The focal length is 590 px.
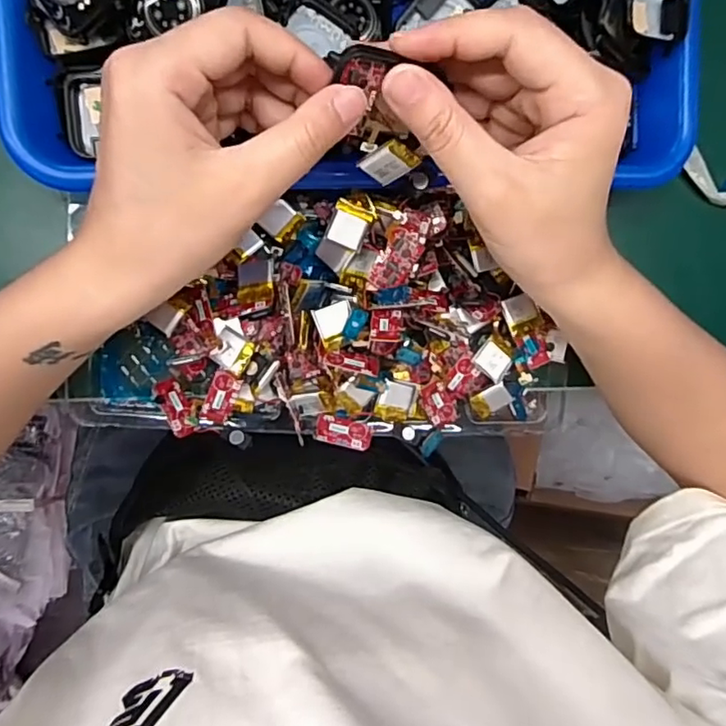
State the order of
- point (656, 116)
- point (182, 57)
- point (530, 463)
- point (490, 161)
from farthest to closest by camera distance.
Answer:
point (530, 463)
point (656, 116)
point (490, 161)
point (182, 57)

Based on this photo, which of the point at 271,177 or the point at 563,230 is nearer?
the point at 271,177

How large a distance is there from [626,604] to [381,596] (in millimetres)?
125

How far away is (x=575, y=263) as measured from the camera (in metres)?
0.234

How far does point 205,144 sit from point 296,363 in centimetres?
12.2

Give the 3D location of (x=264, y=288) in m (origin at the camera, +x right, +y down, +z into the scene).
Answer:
(-0.047, -0.036, 0.280)

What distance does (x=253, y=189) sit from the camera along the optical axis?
0.202 m

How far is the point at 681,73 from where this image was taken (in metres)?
0.297

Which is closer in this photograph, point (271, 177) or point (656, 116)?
point (271, 177)

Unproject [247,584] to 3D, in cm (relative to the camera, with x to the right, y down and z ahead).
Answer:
(-6.4, 12.2, 32.3)

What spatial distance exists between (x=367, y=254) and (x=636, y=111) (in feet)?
0.539

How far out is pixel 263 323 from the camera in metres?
0.294

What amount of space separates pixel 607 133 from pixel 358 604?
25.4 centimetres

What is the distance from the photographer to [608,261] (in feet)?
0.792

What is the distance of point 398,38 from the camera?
0.203 m

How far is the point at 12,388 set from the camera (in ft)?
0.781

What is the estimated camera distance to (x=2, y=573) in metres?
0.779

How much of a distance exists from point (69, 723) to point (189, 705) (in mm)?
64

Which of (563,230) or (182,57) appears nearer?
(182,57)

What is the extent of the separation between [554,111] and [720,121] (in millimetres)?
203

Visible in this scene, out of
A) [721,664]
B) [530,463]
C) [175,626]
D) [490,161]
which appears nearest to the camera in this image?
[490,161]

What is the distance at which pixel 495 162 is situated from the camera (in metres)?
0.211

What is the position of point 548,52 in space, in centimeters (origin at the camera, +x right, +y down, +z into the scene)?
(6.2, -10.4, 19.8)
